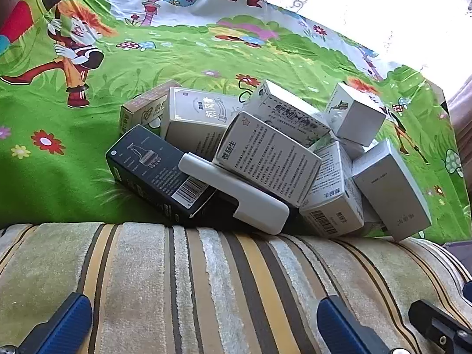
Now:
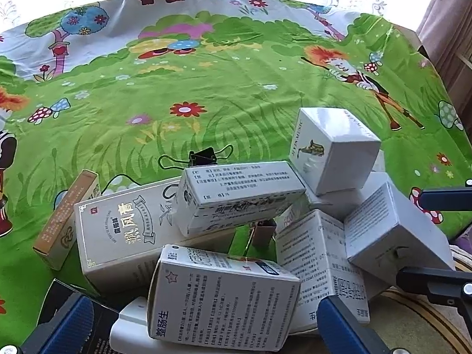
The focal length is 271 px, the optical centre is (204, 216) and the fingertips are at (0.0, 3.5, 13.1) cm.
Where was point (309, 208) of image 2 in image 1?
[331, 141]
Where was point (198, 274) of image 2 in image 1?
[262, 126]
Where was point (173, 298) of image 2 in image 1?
[242, 135]
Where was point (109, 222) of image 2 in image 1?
[196, 102]
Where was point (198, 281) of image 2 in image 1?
[261, 130]
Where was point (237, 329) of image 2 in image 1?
[276, 174]
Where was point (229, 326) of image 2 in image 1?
[271, 169]
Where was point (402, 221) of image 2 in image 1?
[393, 155]
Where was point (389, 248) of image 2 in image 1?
[382, 175]
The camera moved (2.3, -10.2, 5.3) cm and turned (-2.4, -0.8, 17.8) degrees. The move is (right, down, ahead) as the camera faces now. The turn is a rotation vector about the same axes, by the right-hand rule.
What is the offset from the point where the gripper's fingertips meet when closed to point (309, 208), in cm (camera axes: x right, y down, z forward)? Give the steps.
In image 1: (331, 141)
Lens distortion: too large to triangulate
Estimated depth ≈ 15.7 cm
Right of the camera ≈ 6.5 cm
Down from the camera ≈ -0.5 cm
Offset = (right, down, depth) − fingertips = (6.5, -0.5, 15.7) − (0.0, 3.5, 13.1) = (6.5, -4.0, 2.6) cm
Would closing now pinch that exact spot? no
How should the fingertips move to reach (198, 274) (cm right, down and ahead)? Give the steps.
In image 1: (262, 126)
Lens distortion: small
With the camera's turn undone = (262, 126) rotated by (2.4, 0.8, -17.8) degrees = (234, 99)
Parallax in y = 99 − 274 = -175 px
Pixels from centre = 99 − 216 = -117 px
Depth = (focal length × move down − pixels from centre × move ahead) / parallax = (271 × (-10.2) − (-117) × 5.3) / (-175) = (-2764.2 − (-620.1)) / (-175) = -2144.1 / (-175) = 12.3 cm
Right of the camera = (x − centre x) × depth / focal length = (198 − 204) × 12.3 / 271 = -0.3 cm
Down from the camera = (y − centre y) × depth / focal length = (274 − 216) × 12.3 / 271 = 2.6 cm
Offset = (right, down, depth) − fingertips = (-0.3, 2.6, 12.3) − (0.0, 3.5, 13.1) = (-0.3, -0.9, -0.8) cm
Would closing now pinch that exact spot? maybe
